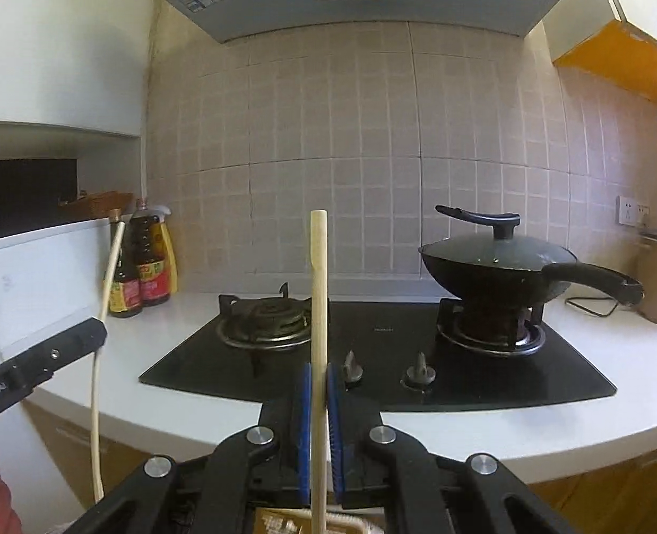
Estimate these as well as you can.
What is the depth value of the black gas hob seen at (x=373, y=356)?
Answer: About 19.6 inches.
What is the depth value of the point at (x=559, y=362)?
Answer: About 16.7 inches.
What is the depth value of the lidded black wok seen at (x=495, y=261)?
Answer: About 17.4 inches.
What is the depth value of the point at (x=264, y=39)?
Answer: About 30.0 inches.
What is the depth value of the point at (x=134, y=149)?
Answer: About 33.4 inches.
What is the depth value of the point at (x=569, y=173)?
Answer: About 28.2 inches.
